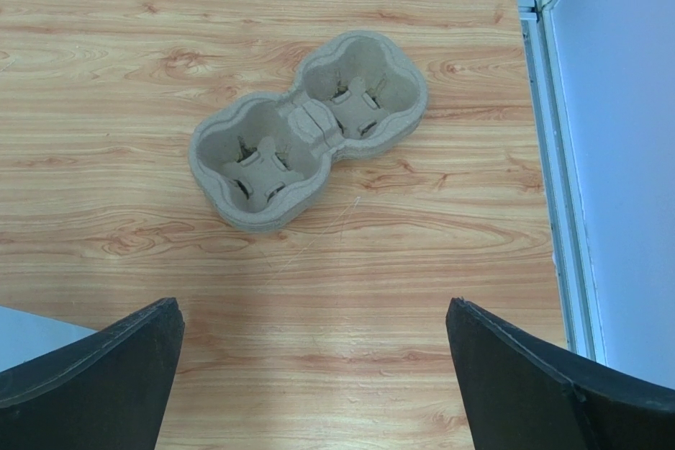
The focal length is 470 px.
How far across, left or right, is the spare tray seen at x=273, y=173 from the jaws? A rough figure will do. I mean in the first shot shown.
With respect to the gripper tips, the lateral displacement of the spare tray seen at x=273, y=173 is 4 centimeters left.
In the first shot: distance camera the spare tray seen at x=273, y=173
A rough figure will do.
The distance between the lens and the spare tray seen at x=273, y=173 is 42 centimeters.
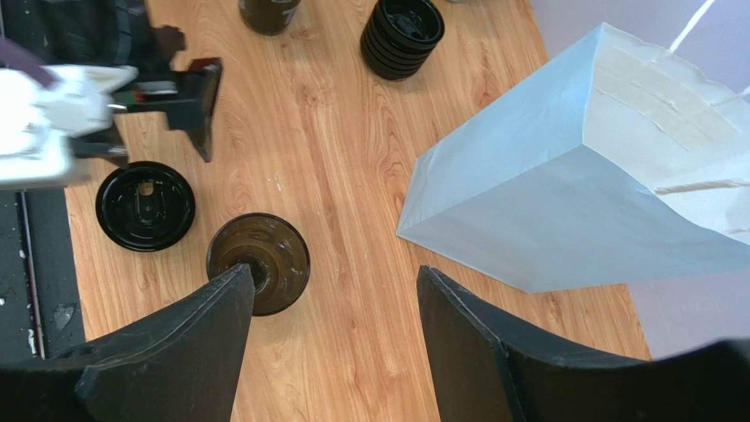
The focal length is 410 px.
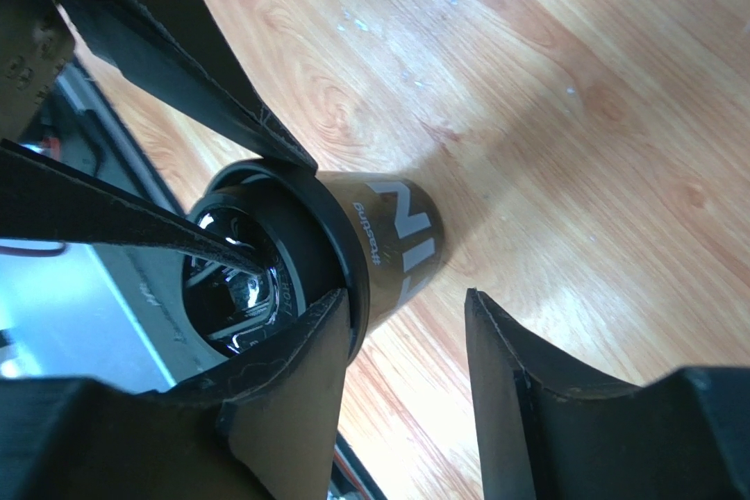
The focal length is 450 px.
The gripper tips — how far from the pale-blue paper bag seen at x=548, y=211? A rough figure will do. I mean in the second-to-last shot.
Distance from the claw tips to the pale-blue paper bag seen at x=548, y=211 is estimated at 26 centimeters.
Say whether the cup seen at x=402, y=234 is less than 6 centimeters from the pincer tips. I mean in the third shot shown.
yep
